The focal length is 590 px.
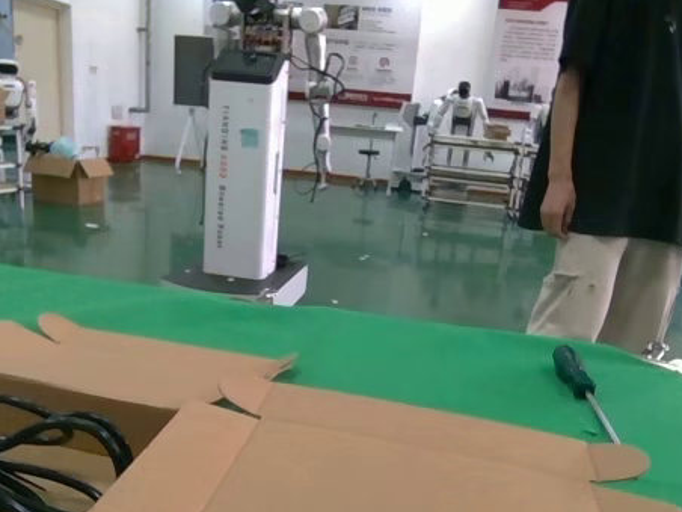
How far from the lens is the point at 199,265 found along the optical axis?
283.4 centimetres

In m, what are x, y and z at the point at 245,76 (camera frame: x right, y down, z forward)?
(-0.387, -0.722, 2.428)

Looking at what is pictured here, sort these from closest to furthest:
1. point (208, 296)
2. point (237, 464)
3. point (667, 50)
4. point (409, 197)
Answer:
point (237, 464), point (208, 296), point (667, 50), point (409, 197)

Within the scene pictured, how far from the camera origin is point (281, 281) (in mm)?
2657

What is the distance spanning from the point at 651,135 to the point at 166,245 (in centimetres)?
338.4

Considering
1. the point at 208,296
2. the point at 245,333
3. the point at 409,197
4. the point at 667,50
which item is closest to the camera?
the point at 245,333

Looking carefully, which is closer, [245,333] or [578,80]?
[245,333]

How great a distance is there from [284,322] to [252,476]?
1.358ft

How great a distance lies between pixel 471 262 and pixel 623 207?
9.995 ft

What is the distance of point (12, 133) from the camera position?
5.186 meters

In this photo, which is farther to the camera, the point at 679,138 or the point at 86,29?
the point at 86,29

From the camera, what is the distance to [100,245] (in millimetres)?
4005

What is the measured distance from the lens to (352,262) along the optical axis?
4135 millimetres

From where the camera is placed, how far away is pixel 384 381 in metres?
0.620

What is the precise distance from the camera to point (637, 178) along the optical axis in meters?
1.383

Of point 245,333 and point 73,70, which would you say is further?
point 73,70

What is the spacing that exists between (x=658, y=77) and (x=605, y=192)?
0.276m

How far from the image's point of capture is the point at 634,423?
0.573m

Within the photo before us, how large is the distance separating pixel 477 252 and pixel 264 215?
2526 millimetres

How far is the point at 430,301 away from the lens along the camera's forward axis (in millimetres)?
3460

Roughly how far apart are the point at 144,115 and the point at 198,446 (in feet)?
23.877

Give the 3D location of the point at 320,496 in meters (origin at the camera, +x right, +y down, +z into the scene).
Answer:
(-0.012, 0.141, 0.339)

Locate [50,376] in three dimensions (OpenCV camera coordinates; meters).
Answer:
(-0.232, 0.097, 0.466)
